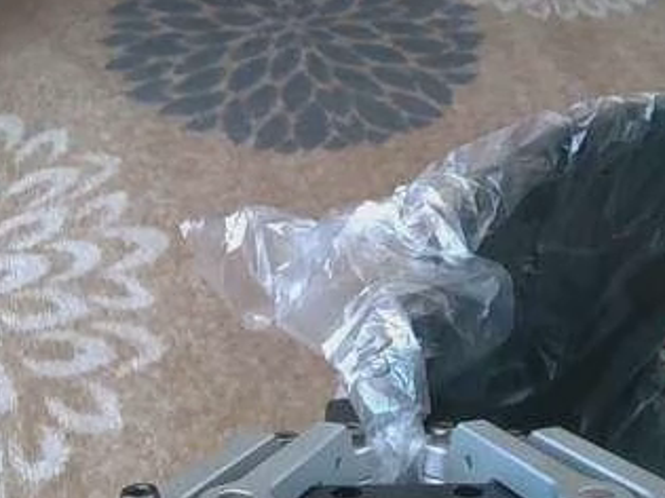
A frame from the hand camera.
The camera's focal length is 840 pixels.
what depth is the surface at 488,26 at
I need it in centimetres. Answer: 85.6 cm
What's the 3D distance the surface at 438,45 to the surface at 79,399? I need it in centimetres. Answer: 49.3 cm
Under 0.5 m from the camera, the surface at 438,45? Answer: nope
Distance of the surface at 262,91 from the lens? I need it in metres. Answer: 0.766 m
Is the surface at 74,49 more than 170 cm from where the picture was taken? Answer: nope
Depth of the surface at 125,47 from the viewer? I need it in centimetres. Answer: 80.0 cm
